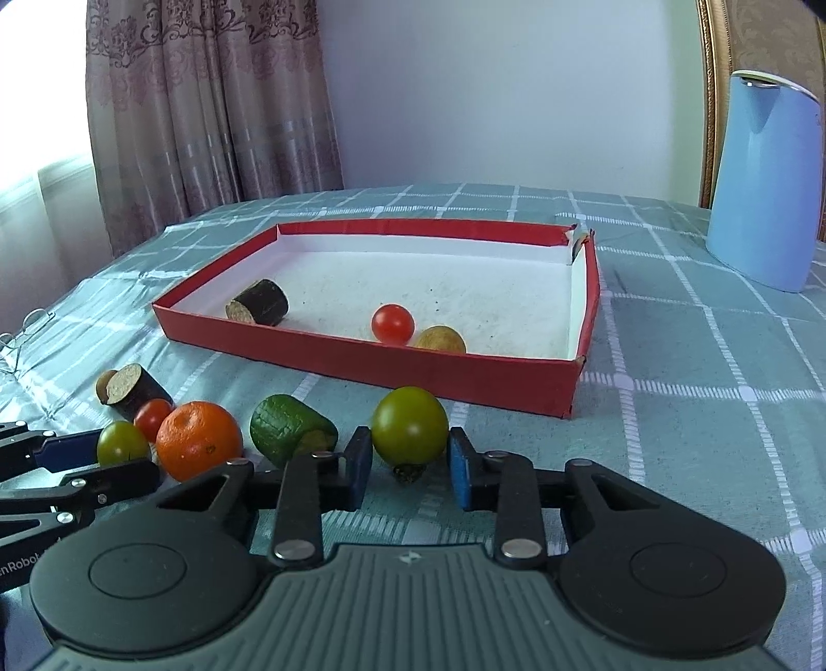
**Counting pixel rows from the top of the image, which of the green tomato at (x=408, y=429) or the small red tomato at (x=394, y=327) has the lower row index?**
The small red tomato.

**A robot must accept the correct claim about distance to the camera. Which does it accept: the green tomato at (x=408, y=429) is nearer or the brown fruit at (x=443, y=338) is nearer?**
The green tomato is nearer.

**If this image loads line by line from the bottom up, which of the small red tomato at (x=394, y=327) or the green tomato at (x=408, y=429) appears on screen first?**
The green tomato.

